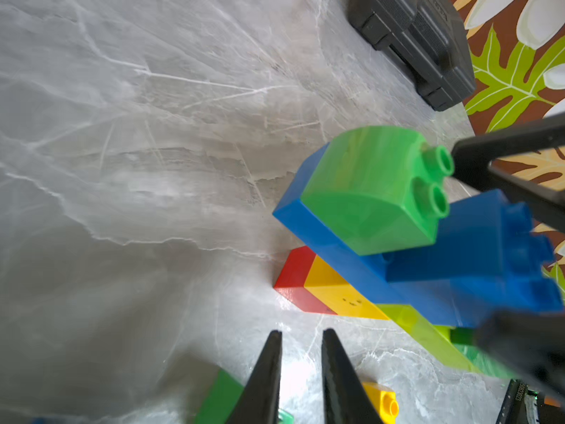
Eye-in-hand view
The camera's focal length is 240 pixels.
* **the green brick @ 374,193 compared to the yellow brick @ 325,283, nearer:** the green brick
